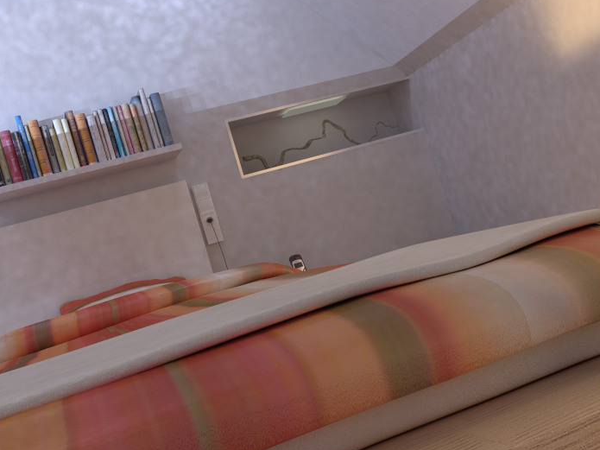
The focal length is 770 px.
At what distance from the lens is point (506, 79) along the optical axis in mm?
3245

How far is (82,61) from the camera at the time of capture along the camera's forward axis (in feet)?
11.7

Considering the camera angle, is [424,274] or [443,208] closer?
[424,274]

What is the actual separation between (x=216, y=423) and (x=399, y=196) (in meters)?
3.36

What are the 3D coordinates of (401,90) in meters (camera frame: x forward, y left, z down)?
(4.15, -0.55, -0.73)

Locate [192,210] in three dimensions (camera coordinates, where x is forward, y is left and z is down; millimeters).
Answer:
(3527, 497, -67)

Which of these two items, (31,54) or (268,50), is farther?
(268,50)

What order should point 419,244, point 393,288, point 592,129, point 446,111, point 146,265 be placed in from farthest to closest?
point 446,111, point 146,265, point 592,129, point 419,244, point 393,288

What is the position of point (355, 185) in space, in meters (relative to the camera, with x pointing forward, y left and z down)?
(3.88, -0.28, -0.20)

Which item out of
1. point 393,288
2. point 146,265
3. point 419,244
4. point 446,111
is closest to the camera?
point 393,288

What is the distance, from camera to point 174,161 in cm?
363

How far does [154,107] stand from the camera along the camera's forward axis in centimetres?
343

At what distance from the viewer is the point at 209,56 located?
12.2 feet

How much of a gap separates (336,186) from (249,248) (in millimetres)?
551

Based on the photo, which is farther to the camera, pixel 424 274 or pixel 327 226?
pixel 327 226

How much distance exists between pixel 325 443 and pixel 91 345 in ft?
1.90

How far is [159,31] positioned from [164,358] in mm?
3140

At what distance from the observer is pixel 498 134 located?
341 cm

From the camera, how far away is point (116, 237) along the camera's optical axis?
3.42 metres

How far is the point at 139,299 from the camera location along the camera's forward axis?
2.45 meters

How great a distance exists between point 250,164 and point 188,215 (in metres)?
0.64

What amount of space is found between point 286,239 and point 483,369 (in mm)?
2988

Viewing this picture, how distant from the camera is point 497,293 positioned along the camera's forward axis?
0.77m
